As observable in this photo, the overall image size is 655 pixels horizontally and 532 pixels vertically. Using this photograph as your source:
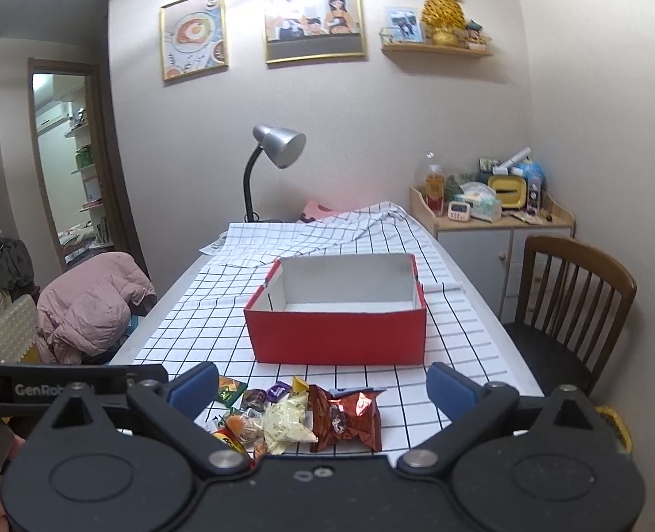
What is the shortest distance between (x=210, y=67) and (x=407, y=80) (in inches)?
31.01

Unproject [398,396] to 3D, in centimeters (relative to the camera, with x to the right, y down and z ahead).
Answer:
(10.2, 18.7, 44.1)

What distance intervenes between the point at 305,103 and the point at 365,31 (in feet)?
1.281

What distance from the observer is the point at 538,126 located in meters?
1.127

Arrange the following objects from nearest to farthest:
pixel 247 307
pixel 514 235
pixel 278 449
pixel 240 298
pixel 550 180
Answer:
pixel 278 449, pixel 247 307, pixel 240 298, pixel 514 235, pixel 550 180

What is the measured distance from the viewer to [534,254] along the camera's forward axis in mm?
964

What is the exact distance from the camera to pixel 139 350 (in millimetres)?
594

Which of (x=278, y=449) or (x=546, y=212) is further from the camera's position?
(x=546, y=212)

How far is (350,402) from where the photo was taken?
0.364 m

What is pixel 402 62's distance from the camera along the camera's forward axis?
1108mm

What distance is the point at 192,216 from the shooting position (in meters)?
1.364

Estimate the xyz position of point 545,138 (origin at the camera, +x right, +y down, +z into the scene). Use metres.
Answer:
(0.917, -0.556, 1.094)

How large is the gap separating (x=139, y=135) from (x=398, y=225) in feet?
3.827

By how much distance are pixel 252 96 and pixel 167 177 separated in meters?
0.506

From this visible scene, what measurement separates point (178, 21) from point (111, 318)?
123.2 cm

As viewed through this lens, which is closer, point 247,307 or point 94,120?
point 247,307

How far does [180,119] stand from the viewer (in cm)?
119.8

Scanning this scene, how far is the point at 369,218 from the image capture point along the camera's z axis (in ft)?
3.624

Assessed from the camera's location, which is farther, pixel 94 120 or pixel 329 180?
pixel 94 120

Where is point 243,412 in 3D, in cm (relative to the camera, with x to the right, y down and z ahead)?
(-11.1, 19.2, 39.5)

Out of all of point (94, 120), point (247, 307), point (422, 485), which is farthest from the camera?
point (94, 120)

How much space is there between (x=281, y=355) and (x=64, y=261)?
2.300m

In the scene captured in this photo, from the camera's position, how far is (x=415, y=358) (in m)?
0.491
